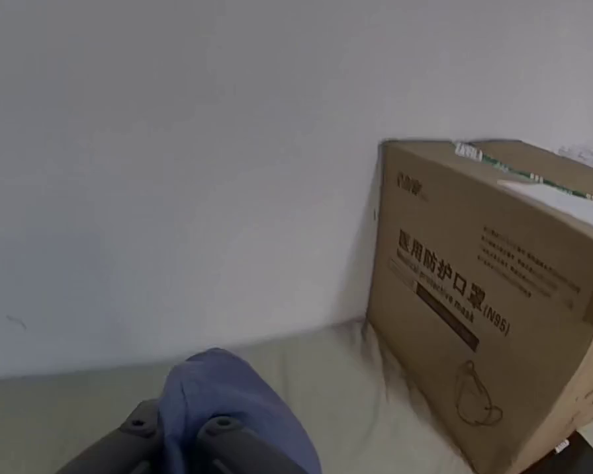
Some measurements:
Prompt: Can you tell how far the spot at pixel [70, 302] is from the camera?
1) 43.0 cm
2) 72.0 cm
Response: 2) 72.0 cm

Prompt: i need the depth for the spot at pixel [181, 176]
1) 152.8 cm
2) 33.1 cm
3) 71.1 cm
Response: 3) 71.1 cm

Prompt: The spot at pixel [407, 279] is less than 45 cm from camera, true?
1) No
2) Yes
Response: 1) No

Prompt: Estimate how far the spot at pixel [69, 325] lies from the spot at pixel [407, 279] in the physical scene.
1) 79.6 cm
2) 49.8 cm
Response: 1) 79.6 cm

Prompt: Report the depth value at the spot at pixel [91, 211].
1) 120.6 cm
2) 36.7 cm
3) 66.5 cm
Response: 3) 66.5 cm

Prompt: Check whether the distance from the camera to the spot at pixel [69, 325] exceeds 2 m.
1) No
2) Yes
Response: 1) No

